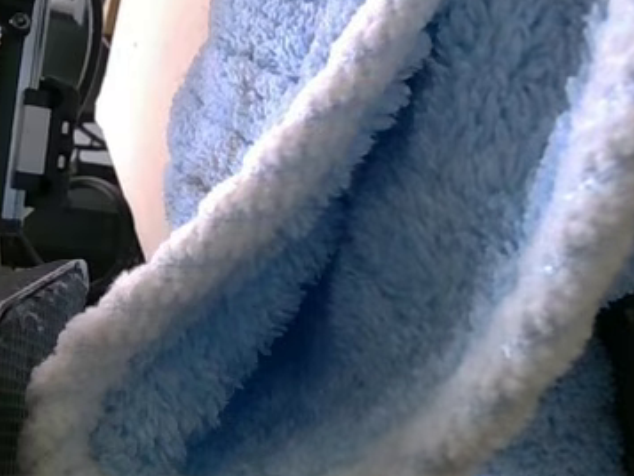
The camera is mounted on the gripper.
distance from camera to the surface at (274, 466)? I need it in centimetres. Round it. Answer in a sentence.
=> The camera sees the surface at (274, 466) at a depth of 7 cm.
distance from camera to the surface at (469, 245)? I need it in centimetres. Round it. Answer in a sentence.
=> The camera sees the surface at (469, 245) at a depth of 7 cm.
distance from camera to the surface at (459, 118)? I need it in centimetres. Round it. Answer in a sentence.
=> The camera sees the surface at (459, 118) at a depth of 7 cm.
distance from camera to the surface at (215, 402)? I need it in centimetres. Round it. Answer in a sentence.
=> The camera sees the surface at (215, 402) at a depth of 7 cm.
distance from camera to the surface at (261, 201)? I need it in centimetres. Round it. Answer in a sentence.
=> The camera sees the surface at (261, 201) at a depth of 7 cm.
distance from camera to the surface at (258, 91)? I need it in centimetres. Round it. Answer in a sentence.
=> The camera sees the surface at (258, 91) at a depth of 11 cm.
